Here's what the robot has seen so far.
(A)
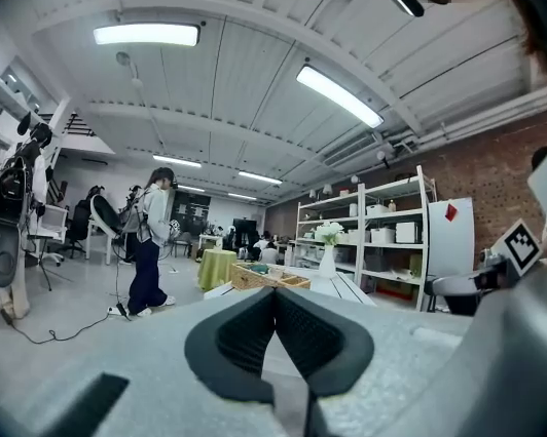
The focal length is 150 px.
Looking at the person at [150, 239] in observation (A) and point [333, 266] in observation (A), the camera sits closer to point [333, 266] in observation (A).
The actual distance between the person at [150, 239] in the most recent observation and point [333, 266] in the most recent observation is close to 1.64 metres.
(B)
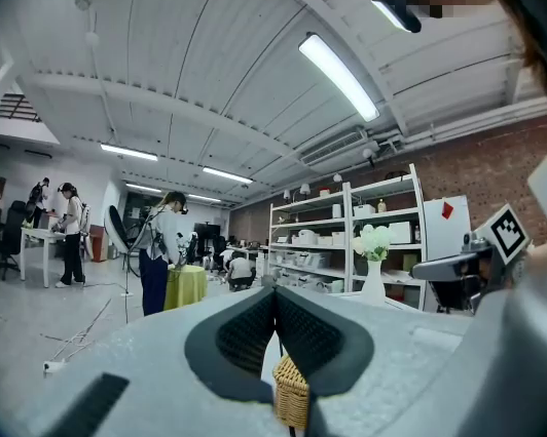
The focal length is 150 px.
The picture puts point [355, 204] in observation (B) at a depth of 2.77 metres.
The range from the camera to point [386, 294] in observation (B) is 1.99 metres.
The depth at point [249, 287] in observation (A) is 0.54 metres.
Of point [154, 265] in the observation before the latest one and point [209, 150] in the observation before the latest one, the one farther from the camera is point [209, 150] in the observation before the latest one.
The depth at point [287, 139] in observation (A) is 2.91 metres.
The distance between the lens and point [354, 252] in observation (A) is 3.05 metres.
